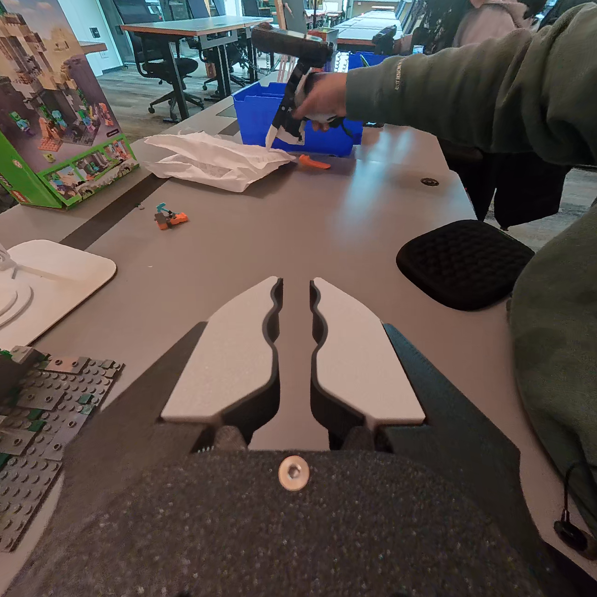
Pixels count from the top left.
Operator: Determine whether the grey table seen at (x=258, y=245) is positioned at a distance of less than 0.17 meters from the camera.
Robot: No
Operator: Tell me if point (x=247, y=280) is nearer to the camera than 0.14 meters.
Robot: No
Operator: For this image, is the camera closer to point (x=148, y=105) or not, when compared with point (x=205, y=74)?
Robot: Yes
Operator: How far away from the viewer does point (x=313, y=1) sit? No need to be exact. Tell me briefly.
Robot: About 4.0 meters from the camera.
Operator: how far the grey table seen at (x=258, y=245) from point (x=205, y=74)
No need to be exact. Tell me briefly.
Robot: 5.7 meters or so.
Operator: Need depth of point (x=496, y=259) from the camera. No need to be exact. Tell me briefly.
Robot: Roughly 0.3 meters.
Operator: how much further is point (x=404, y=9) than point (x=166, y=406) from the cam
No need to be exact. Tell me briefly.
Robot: Estimated 2.9 meters.
